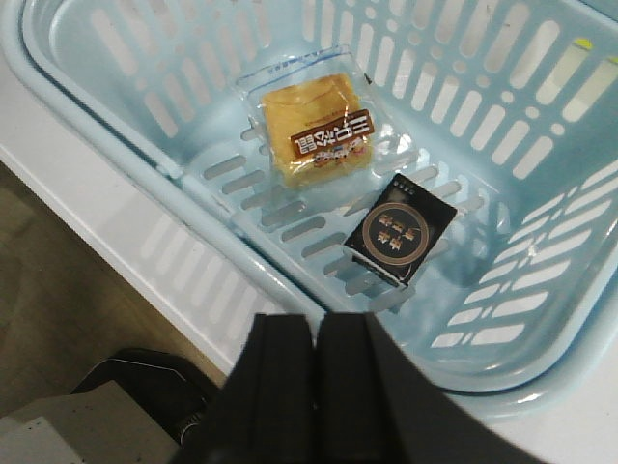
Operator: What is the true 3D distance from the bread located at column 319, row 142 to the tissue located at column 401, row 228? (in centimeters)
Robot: Around 8.9 centimeters, point to point.
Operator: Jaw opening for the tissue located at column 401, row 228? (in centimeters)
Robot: Close to 5.3 centimeters.
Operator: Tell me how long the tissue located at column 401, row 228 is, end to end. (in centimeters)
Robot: My estimate is 7.4 centimeters.
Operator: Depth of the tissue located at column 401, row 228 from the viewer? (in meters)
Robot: It's 0.353 meters away.
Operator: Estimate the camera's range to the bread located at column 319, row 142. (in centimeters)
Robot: Somewhere near 35.7 centimeters.
